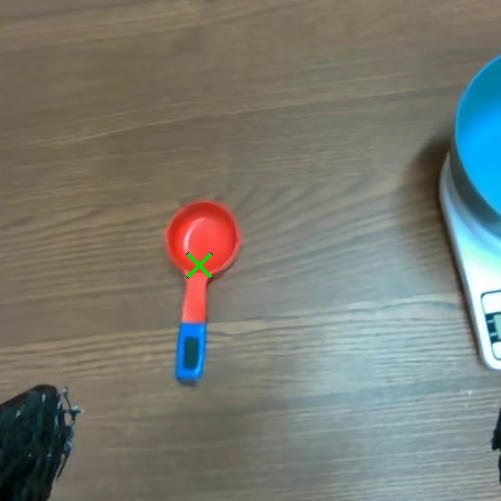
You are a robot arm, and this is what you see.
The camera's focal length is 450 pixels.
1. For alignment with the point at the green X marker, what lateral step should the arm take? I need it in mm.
76 left
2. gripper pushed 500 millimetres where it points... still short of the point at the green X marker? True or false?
False
